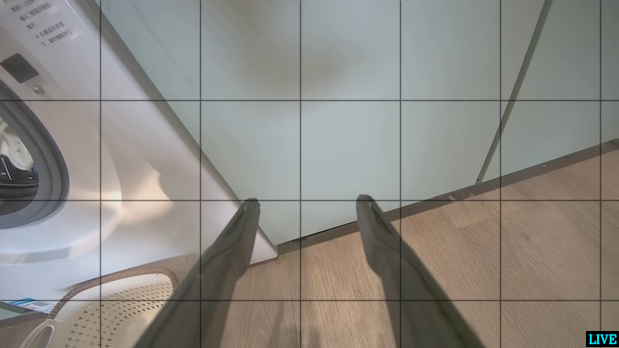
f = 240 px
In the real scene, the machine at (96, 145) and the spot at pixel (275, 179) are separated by 0.213 m, point to point.
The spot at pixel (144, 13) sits 0.181 m from the camera.
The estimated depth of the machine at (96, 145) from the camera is 0.263 m.
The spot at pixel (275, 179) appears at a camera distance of 0.339 m.
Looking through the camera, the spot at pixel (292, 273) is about 0.505 m away.
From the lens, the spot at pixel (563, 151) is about 0.435 m away.
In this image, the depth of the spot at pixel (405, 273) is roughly 0.072 m.
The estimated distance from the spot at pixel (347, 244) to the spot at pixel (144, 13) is 0.494 m.
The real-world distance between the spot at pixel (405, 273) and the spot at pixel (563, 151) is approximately 0.594 m.
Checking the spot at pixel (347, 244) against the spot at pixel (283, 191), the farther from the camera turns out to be the spot at pixel (347, 244).
